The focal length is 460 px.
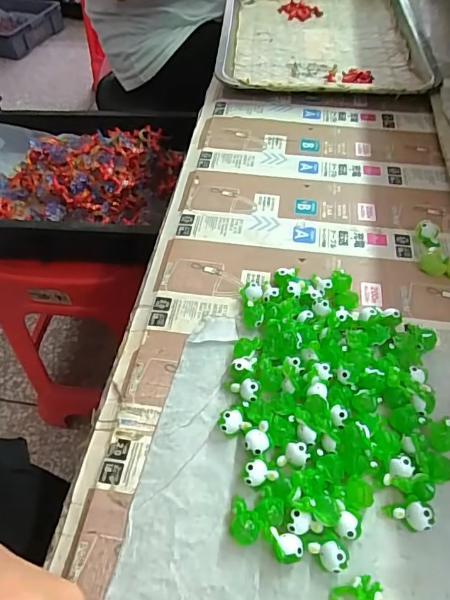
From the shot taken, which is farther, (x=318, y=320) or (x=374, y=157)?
(x=374, y=157)

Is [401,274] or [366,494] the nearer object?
[366,494]

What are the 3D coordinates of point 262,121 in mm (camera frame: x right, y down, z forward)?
(42, -200, 506)

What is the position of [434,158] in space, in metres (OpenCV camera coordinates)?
(0.214, -0.144, 0.461)

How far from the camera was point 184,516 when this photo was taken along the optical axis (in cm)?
26.6

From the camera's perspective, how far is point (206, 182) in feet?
1.46

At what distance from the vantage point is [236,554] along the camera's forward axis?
25.5 centimetres

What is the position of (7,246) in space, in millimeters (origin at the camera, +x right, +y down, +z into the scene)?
(-345, -85, 729)

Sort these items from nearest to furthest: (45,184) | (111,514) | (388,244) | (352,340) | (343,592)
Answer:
1. (343,592)
2. (111,514)
3. (352,340)
4. (388,244)
5. (45,184)

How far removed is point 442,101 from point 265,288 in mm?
327

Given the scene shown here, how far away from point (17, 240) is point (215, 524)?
0.59m

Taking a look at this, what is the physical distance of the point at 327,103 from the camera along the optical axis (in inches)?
20.40

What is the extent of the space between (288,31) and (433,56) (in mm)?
201

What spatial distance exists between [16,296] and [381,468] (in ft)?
2.21

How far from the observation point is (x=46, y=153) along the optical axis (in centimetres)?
79.8

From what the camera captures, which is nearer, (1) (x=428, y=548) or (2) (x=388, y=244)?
(1) (x=428, y=548)

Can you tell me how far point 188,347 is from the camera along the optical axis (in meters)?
0.33

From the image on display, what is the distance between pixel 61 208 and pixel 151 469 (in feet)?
1.91

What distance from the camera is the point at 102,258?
73.3 centimetres

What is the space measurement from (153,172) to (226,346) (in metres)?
0.54

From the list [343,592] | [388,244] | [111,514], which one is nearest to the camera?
[343,592]

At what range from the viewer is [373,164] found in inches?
17.79

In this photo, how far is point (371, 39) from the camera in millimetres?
617
